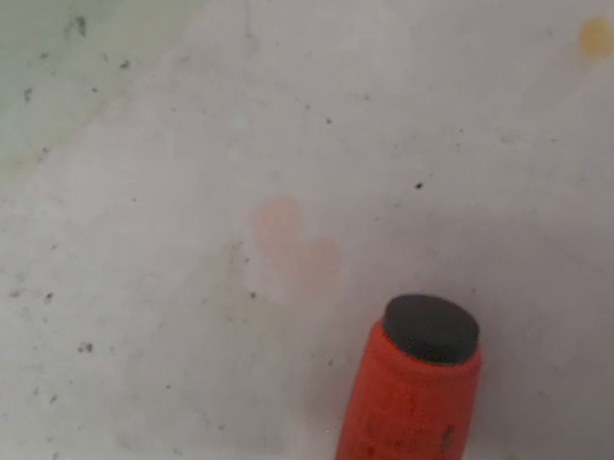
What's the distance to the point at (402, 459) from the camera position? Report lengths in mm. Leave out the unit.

94

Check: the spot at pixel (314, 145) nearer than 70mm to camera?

no

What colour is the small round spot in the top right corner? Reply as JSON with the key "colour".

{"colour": "yellow"}

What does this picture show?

A red, rounded object with a black end reaches in from the bottom over a pale, speckled surface with a faint pink heart shape, a yellow spot and a greenish patch on it.

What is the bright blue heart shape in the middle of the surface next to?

The heart shape isn't bright blue but a faint pale pink, and it is near the rounded object with a dark end.

